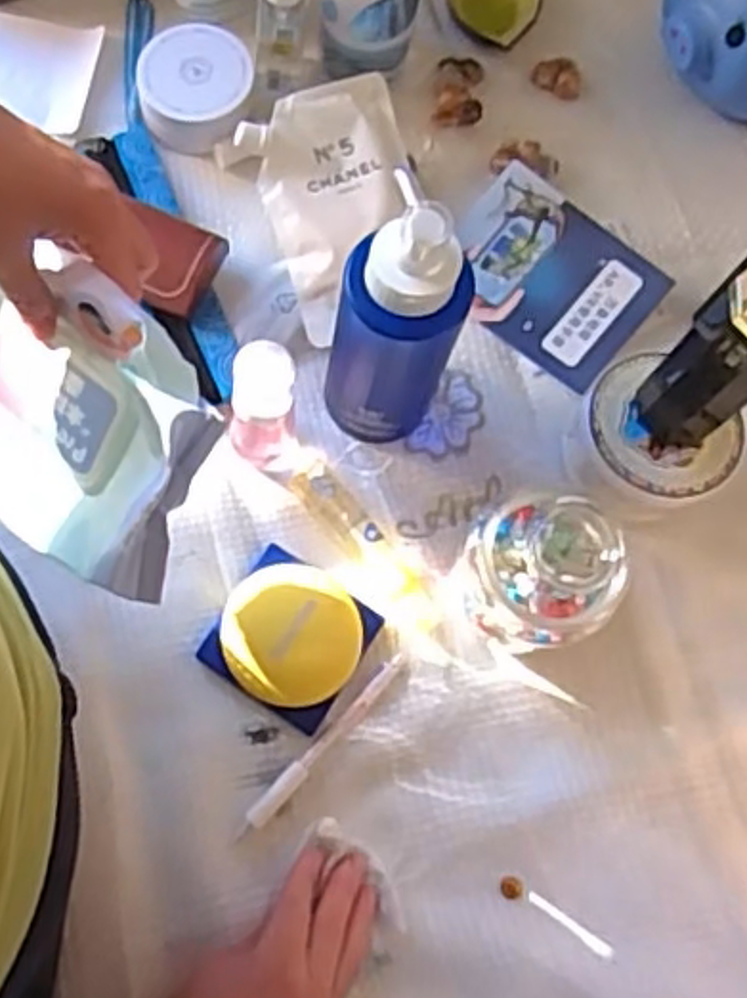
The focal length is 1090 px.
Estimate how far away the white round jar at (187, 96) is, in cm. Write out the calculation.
Endpoints: (195, 20), (195, 156)
Actual size ≈ 9.2 cm
Size in pixels = 156 − 20 = 136 px
Depth = focal length × actual size ÷ size in pixels = 1090 × 9.2 ÷ 136 = 73.7 cm
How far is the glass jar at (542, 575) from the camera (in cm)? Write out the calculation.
Endpoints: (457, 573), (628, 573)
Actual size ≈ 9.3 cm
Size in pixels = 628 − 457 = 171 px
Depth = focal length × actual size ÷ size in pixels = 1090 × 9.3 ÷ 171 = 59.3 cm
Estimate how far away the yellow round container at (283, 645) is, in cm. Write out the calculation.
Endpoints: (219, 636), (365, 636)
Actual size ≈ 8.3 cm
Size in pixels = 365 − 219 = 146 px
Depth = focal length × actual size ÷ size in pixels = 1090 × 8.3 ÷ 146 = 62.0 cm
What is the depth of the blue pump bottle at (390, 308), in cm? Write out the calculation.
Endpoints: (421, 201), (378, 445)
Actual size ≈ 13.3 cm
Size in pixels = √((421 − 378)² + (445 − 201)²) = 248 px
Depth = focal length × actual size ÷ size in pixels = 1090 × 13.3 ÷ 248 = 58.5 cm
